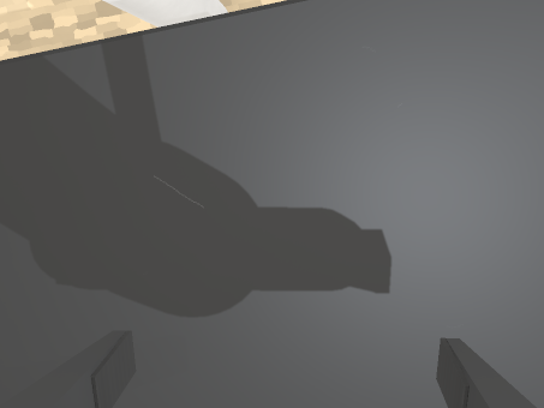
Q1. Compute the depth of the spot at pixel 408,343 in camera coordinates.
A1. Looks like 208 mm.

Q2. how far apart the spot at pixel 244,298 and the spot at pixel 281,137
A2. It comes to 76 mm.

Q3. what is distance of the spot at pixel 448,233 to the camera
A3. 195 mm or so.

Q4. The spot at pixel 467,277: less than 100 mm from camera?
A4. no

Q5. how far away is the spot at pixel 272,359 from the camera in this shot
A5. Depth: 215 mm.

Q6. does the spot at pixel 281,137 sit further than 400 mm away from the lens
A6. no

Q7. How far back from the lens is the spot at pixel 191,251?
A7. 205 mm or so.

